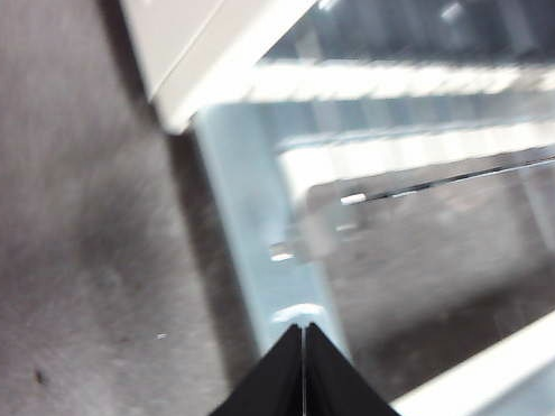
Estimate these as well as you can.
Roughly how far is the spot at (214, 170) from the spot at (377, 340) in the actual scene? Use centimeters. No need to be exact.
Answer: ~12 cm
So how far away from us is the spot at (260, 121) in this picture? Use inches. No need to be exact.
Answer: ~8 in
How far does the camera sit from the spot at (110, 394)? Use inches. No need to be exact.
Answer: ~7 in
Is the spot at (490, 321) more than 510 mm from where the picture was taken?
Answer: No
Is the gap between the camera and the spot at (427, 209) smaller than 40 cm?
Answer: Yes
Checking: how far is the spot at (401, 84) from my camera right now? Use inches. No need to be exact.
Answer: ~11 in
